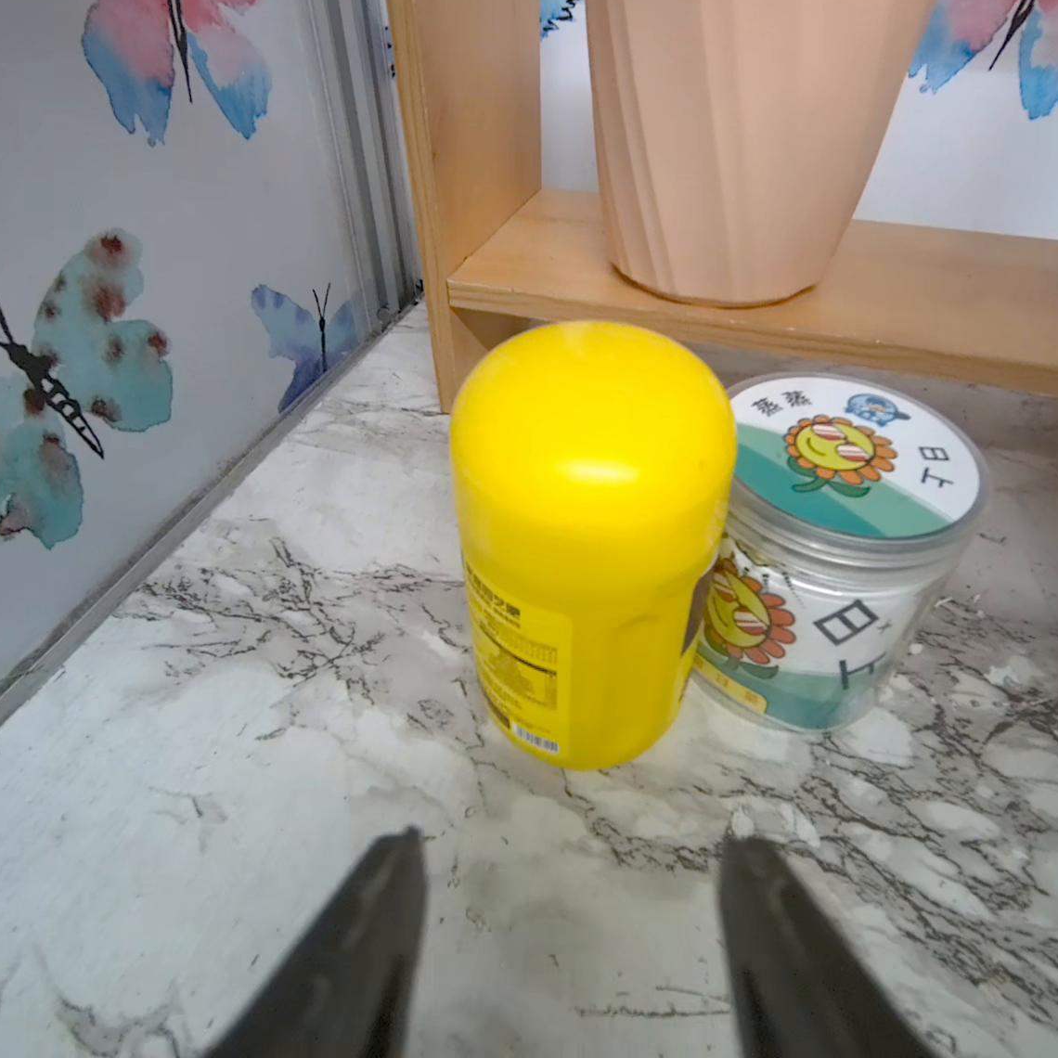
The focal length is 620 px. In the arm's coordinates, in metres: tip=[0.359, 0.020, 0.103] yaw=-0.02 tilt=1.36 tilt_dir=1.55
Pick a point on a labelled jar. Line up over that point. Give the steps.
Labelled jar: at (854, 483)
Spot straight below the gripper: (552, 1039)
Offset right in the image ≈ 0.078 m
Offset up in the image ≈ 0.095 m
Image right, in the arm's axes = (cos(yaw), sin(yaw)) = (cos(-0.02), sin(-0.02)) = (1.000, -0.020)
Image up, in the arm's axes = (-sin(yaw), cos(yaw)) = (0.020, 1.000)
Move = offset right × image right + offset up × image up = 0.078 × (1.000, -0.020) + 0.095 × (0.020, 1.000) = (0.080, 0.093) m
Goal = tip + move = (0.359, 0.020) + (0.080, 0.093) = (0.439, 0.113) m
Distance to move = √(0.080² + 0.093²) = 0.123 m
Lined up already (within 0.02 m)? 0.123 ≥ 0.02, so no
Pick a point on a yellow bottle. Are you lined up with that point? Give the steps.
Yellow bottle: at (585, 541)
Spot straight below the gripper: (552, 1039)
Offset right in the image ≈ 0.003 m
Offset up in the image ≈ 0.057 m
Image right, in the arm's axes = (cos(yaw), sin(yaw)) = (cos(-0.02), sin(-0.02)) = (1.000, -0.020)
Image up, in the arm's axes = (-sin(yaw), cos(yaw)) = (0.020, 1.000)
Move = offset right × image right + offset up × image up = 0.003 × (1.000, -0.020) + 0.057 × (0.020, 1.000) = (0.004, 0.057) m
Goal = tip + move = (0.359, 0.020) + (0.004, 0.057) = (0.363, 0.077) m
Distance to move = √(0.004² + 0.057²) = 0.057 m
Lined up (within 0.02 m)? 0.057 ≥ 0.02, so no
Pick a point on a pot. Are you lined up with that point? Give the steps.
Pot: at (728, 119)
Spot straight below the gripper: (552, 1039)
Offset right in the image ≈ 0.053 m
Offset up in the image ≈ 0.204 m
Image right, in the arm's axes = (cos(yaw), sin(yaw)) = (cos(-0.02), sin(-0.02)) = (1.000, -0.020)
Image up, in the arm's axes = (-sin(yaw), cos(yaw)) = (0.020, 1.000)
Move = offset right × image right + offset up × image up = 0.053 × (1.000, -0.020) + 0.204 × (0.020, 1.000) = (0.057, 0.203) m
Goal = tip + move = (0.359, 0.020) + (0.057, 0.203) = (0.416, 0.223) m
Distance to move = √(0.057² + 0.203²) = 0.211 m
Lined up (within 0.02 m)? 0.211 ≥ 0.02, so no
